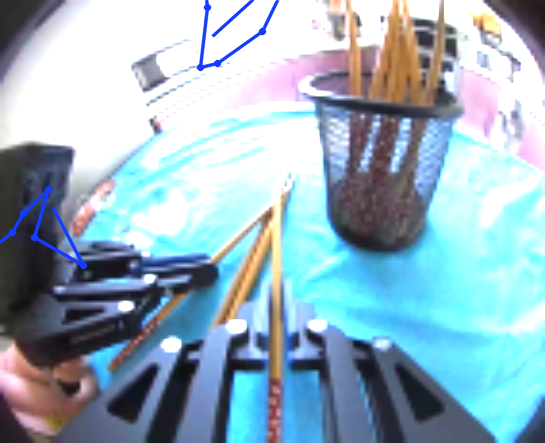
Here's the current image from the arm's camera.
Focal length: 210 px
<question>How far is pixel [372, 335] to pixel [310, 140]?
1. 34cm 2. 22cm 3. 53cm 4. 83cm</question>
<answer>2. 22cm</answer>
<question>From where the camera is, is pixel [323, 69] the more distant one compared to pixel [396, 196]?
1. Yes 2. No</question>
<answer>1. Yes</answer>
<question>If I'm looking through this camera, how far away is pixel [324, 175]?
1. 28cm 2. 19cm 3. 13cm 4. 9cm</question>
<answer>3. 13cm</answer>
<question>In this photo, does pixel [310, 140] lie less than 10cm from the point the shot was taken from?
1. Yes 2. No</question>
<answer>2. No</answer>
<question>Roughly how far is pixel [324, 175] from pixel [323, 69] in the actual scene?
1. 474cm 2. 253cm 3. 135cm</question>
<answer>3. 135cm</answer>
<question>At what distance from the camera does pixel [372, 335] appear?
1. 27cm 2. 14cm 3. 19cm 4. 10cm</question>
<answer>4. 10cm</answer>
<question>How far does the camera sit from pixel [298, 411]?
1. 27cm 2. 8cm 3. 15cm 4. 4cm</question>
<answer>2. 8cm</answer>
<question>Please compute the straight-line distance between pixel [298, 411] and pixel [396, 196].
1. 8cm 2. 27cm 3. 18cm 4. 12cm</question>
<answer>4. 12cm</answer>
